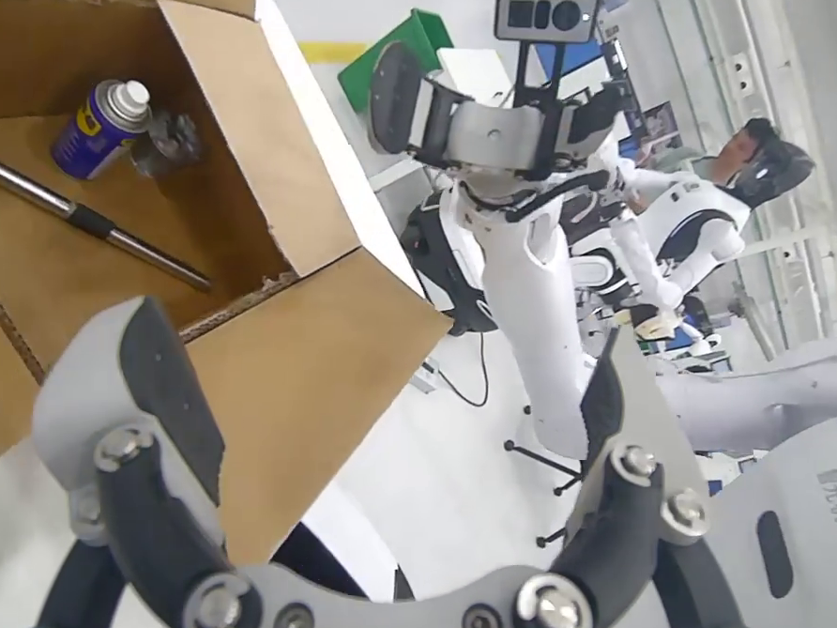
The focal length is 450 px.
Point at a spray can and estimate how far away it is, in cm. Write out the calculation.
Location: (113, 114)
Edges: (81, 106), (121, 145)
Apparent size = sqrt((121 - 81)^2 + (145 - 106)^2) = 56 px
True size: about 4.0 cm
Distance from the camera = focal length * true size / apparent size = 450 * 4.0 / 56 = 32.1 cm
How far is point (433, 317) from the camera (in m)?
0.433
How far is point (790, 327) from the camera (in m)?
5.162
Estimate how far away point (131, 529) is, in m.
0.067
